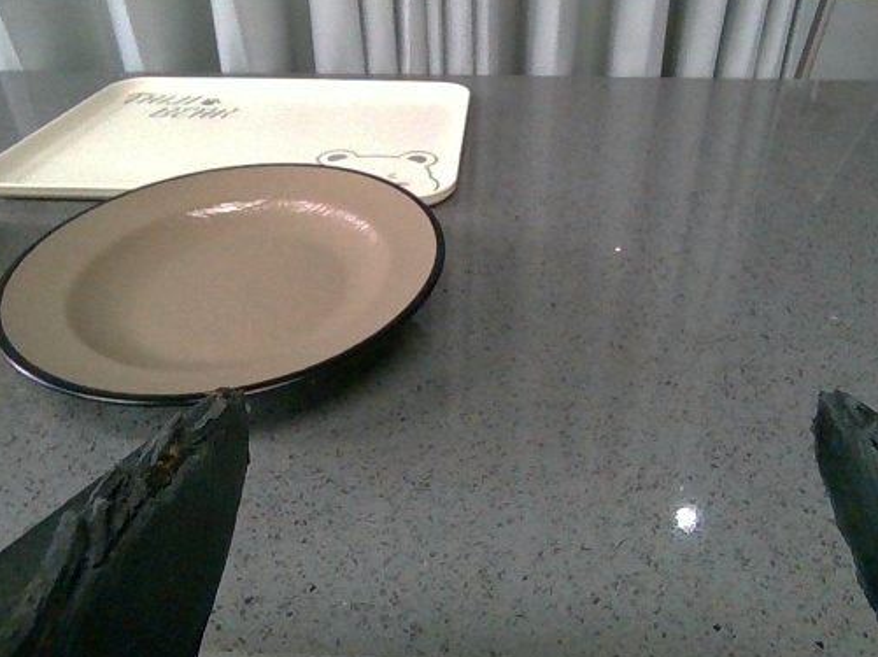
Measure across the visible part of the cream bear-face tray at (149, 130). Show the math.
Physical size ≈ 37.6 cm
Opposite edges: (29, 136), (462, 142)
Size in pixels = √((462 - 29)² + (142 - 136)²) = 433 px
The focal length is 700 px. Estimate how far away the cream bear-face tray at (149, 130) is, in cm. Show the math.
Distance = focal length · physical size / size in pixels = 700 · 37.6 / 433 = 60.8 cm
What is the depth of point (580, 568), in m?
0.259
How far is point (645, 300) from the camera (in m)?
0.413
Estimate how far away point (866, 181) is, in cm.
55.4
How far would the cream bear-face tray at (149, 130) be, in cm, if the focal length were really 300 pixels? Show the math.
Distance = focal length · physical size / size in pixels = 300 · 37.6 / 433 = 26.1 cm
